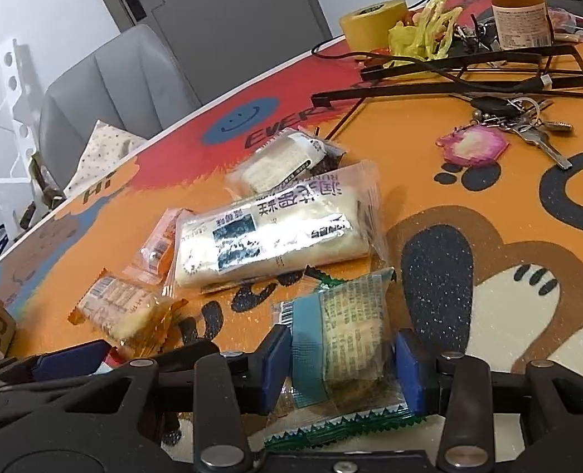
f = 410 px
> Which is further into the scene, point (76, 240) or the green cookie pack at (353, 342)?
point (76, 240)
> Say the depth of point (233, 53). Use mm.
1852 millimeters
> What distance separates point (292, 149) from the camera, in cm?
27.9 centimeters
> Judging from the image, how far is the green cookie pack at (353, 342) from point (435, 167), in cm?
15.7 centimeters
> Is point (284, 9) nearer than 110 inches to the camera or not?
yes
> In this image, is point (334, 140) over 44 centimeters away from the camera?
no
